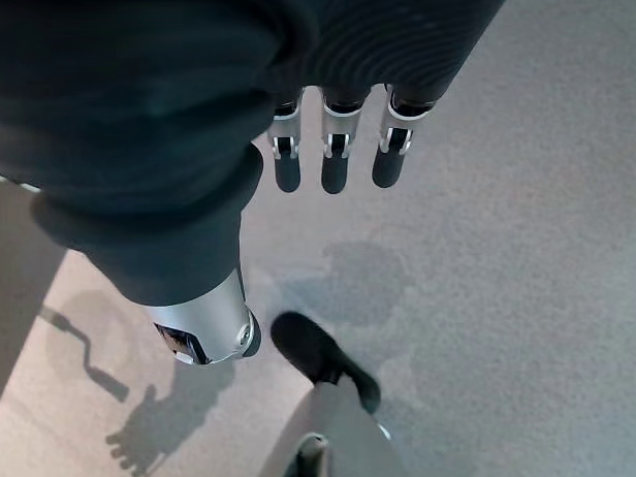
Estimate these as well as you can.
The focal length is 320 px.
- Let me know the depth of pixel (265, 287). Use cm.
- 53.1 centimeters from the camera.
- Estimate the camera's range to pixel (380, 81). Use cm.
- 9.0 centimeters from the camera.
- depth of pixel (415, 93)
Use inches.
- About 4.2 inches.
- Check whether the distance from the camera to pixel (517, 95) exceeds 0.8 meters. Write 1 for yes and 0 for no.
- 0
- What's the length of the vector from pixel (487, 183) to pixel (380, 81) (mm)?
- 487 millimeters or so.
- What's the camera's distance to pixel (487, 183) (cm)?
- Somewhere near 51.2 centimeters.
